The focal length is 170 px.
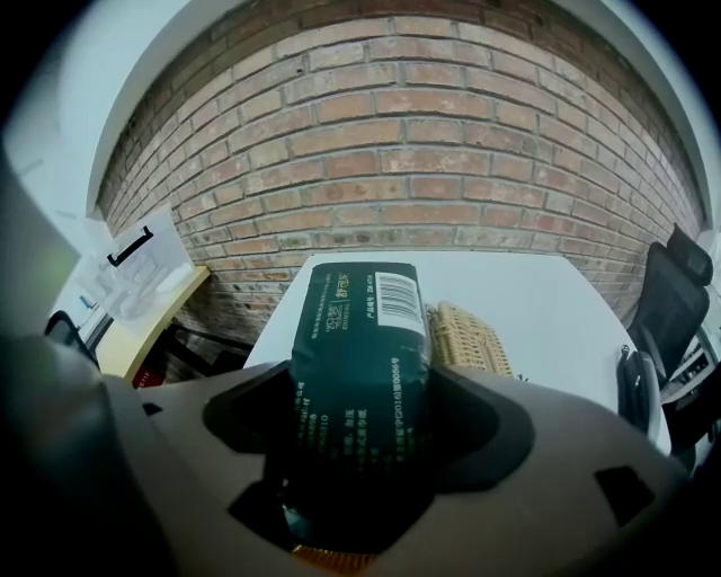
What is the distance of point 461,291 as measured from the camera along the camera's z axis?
30.0cm

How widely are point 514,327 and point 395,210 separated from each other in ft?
1.08

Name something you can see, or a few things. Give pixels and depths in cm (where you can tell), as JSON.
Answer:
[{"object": "packet", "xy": [362, 337], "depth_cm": 9.7}, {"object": "basket", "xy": [466, 335]}]

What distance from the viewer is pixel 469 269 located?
34.3 centimetres

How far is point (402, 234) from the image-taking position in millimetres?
404

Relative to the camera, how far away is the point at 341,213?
0.39 meters

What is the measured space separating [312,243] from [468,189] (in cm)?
40.6

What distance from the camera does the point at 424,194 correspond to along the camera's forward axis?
0.33 meters

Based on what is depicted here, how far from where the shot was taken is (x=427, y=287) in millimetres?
320

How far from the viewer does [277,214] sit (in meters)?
0.41

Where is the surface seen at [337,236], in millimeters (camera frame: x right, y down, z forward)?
(-58, -125, 430)

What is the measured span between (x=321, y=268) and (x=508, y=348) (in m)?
0.28

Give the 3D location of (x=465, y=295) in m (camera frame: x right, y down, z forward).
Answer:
(0.199, 0.022, 0.290)

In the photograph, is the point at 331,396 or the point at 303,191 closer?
the point at 331,396

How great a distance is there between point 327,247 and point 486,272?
15.74 inches

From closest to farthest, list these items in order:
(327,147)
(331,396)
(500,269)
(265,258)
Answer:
1. (331,396)
2. (327,147)
3. (500,269)
4. (265,258)

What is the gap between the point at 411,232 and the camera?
0.40m

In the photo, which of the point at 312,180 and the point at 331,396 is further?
the point at 312,180
